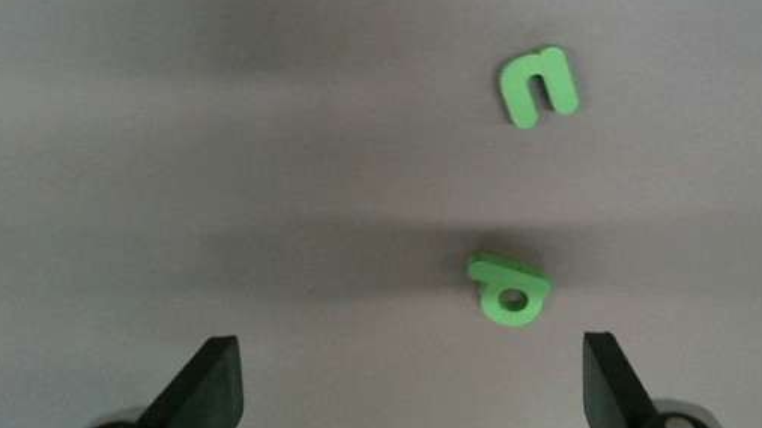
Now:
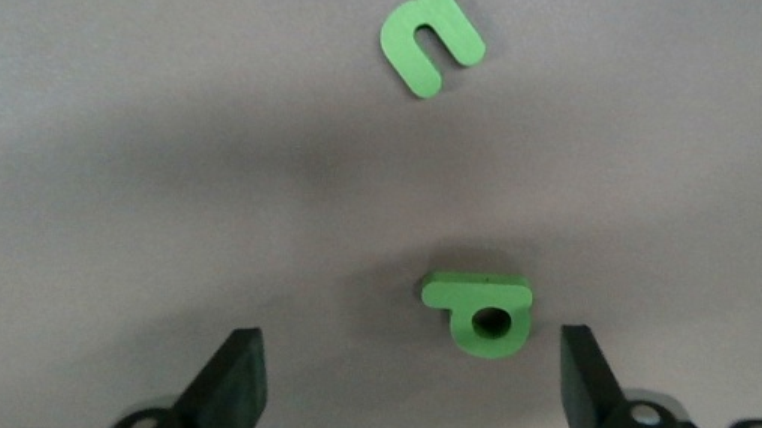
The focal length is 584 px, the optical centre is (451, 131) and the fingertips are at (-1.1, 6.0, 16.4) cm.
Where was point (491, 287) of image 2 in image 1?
[520, 275]
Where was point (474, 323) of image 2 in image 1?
[500, 297]
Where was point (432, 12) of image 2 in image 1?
[547, 67]
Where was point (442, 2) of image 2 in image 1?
[557, 62]
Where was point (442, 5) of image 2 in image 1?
[557, 64]
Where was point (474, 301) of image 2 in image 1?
[505, 281]
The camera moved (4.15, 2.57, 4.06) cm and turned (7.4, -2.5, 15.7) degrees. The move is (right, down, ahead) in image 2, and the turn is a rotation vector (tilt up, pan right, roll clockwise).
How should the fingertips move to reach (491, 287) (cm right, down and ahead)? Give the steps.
Match in image 1: (520, 275)
Lens distortion: small
Without the rotation = (520, 275) rotated by (-7.4, 2.5, -15.7) degrees = (598, 329)
Shift in x = 598 - 491 = 107 px
Pixels from centre = 598 - 451 = 147 px
Depth = (focal length * move right - pixels from centre * move ahead) / shift = (584 * 4.15 - 147 * 4.06) / 107 = (2423.6 - 596.82) / 107 = 1826.78 / 107 = 17.1 cm
Right of the camera = (x - centre x) * depth / focal length = (491 - 451) * 17.1 / 584 = 1.2 cm
Down from the camera = (y - centre y) * depth / focal length = (287 - 131) * 17.1 / 584 = 4.6 cm
From the fingertips = (right, down, depth) - fingertips = (1.2, 4.6, 17.1) - (-1.1, 6.0, 16.4) = (2.3, -1.4, 0.7) cm
Between the fingers? maybe
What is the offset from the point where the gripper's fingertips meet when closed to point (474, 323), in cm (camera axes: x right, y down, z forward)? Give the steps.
Match in image 1: (500, 297)
Lens distortion: small
Without the rotation = (500, 297) rotated by (-7.4, 2.5, -15.7) degrees = (584, 358)
Shift in x = 584 - 474 = 110 px
Pixels from centre = 584 - 451 = 133 px
Depth = (focal length * move right - pixels from centre * move ahead) / shift = (584 * 4.15 - 133 * 4.06) / 110 = (2423.6 - 539.98) / 110 = 1883.62 / 110 = 17.1 cm
Right of the camera = (x - centre x) * depth / focal length = (474 - 451) * 17.1 / 584 = 0.7 cm
Down from the camera = (y - centre y) * depth / focal length = (323 - 131) * 17.1 / 584 = 5.6 cm
From the fingertips = (right, down, depth) - fingertips = (0.7, 5.6, 17.1) - (-1.1, 6.0, 16.4) = (1.8, -0.4, 0.7) cm
Between the fingers? maybe
